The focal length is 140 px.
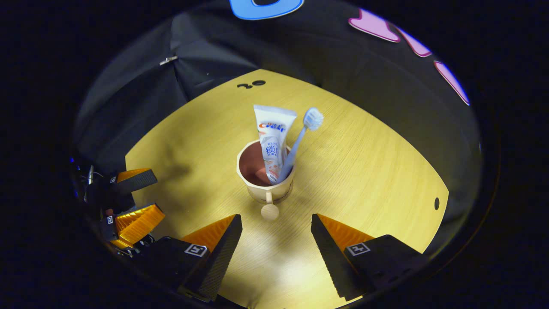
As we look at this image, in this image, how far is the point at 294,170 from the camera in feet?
0.535

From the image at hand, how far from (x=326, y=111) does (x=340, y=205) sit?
291 millimetres

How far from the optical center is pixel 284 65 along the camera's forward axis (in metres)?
0.430

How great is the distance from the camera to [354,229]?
92 mm

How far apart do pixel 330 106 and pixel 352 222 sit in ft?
1.192

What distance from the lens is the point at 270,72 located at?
1.670 ft

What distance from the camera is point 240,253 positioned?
0.636 feet

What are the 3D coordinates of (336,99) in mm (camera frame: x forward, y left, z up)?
(394, -209, 226)

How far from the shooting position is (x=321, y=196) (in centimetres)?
24.7

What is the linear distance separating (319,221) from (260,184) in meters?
0.158

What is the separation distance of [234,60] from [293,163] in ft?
2.248

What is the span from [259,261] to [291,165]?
21.6 cm

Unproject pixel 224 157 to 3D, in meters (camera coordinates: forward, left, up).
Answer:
(0.300, 0.116, 0.001)

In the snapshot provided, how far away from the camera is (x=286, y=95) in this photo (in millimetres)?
416

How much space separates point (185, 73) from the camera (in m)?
0.514

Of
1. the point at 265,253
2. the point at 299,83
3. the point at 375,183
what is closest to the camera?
the point at 265,253

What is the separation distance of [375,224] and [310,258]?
160mm

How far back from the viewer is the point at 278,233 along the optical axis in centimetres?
21.6

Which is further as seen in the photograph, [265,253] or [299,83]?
[299,83]

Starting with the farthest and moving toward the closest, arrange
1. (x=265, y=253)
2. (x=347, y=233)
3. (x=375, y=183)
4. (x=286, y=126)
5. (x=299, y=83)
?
(x=299, y=83), (x=375, y=183), (x=265, y=253), (x=286, y=126), (x=347, y=233)

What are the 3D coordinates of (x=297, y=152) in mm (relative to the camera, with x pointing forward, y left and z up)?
(302, -50, 15)

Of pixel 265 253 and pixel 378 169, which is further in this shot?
pixel 378 169

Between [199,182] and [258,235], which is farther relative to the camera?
[199,182]
